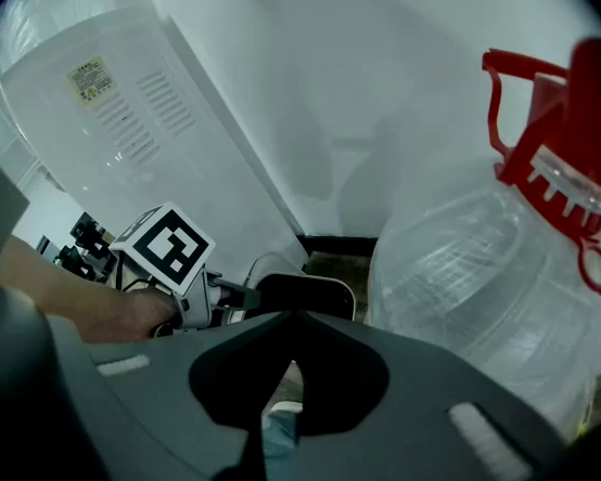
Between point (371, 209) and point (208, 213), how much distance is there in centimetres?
35.6

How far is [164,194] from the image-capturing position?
210 millimetres

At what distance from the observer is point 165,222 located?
0.123 m

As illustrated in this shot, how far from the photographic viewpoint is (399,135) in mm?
212

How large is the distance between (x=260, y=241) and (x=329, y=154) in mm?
261

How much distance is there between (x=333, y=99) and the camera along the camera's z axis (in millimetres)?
202

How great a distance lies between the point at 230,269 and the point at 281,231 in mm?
187

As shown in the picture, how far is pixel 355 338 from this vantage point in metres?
0.070

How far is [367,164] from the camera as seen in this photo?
0.916 ft

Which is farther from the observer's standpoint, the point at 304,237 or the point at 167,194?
the point at 304,237

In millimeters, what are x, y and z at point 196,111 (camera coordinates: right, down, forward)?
(-185, -229, 214)

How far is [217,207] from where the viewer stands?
29.7 centimetres

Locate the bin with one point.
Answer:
(303, 293)

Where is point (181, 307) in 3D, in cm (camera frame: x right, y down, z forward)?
(-10.3, 5.9, 12.0)

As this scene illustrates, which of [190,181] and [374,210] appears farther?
[374,210]

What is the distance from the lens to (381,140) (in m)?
0.231

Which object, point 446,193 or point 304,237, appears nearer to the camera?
point 446,193

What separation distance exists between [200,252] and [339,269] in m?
0.487
